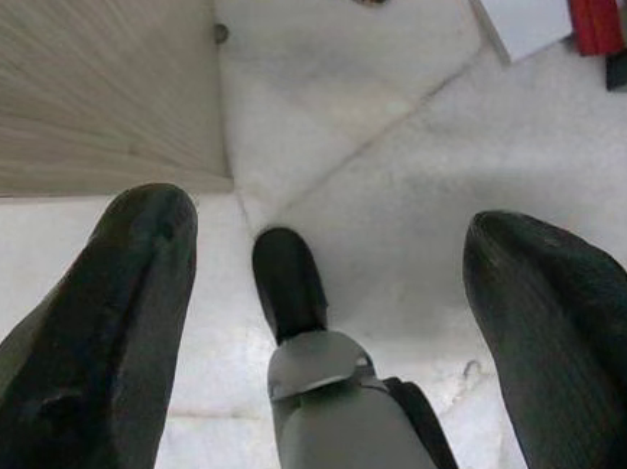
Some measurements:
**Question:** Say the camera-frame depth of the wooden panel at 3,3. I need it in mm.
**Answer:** 158 millimeters

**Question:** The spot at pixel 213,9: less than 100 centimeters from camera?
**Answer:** yes

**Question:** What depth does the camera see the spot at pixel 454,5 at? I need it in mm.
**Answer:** 655 millimeters

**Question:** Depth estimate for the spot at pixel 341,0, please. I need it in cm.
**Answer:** 65.0 centimeters

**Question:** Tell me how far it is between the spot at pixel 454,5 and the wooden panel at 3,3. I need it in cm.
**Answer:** 58.8 centimeters

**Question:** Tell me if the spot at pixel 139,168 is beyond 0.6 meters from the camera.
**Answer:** no

